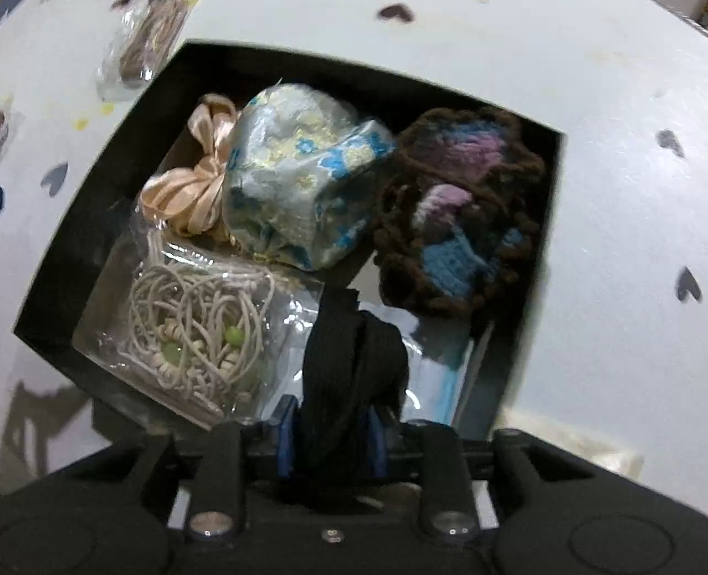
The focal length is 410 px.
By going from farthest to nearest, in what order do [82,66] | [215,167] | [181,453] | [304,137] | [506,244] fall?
1. [82,66]
2. [215,167]
3. [304,137]
4. [506,244]
5. [181,453]

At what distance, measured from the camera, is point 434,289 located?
0.161 meters

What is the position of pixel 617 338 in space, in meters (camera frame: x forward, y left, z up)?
(0.195, -0.148, -0.027)

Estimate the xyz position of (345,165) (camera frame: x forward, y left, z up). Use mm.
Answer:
(173, 3, 53)

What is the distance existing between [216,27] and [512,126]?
10.33 inches

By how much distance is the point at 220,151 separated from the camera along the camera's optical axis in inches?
7.95

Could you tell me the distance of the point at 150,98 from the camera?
0.579 feet

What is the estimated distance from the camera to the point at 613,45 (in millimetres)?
260

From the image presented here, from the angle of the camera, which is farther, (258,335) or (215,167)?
(215,167)

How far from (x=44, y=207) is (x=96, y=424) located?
0.167 meters

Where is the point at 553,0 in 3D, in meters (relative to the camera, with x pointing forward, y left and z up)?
(0.276, -0.184, 0.263)

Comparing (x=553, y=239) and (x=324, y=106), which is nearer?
(x=324, y=106)

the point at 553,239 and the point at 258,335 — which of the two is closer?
the point at 258,335

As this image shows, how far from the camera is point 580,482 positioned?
0.200 feet

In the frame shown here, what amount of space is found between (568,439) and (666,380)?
0.253ft

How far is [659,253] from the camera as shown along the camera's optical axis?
20.7cm

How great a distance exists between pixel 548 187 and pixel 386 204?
0.242 ft

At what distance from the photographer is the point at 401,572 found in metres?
0.045

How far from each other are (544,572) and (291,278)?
0.161m

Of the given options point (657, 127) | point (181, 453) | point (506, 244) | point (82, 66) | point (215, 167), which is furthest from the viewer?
point (82, 66)

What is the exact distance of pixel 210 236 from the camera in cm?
20.1

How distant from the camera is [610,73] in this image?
0.249 m

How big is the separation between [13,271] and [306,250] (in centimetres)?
23.2
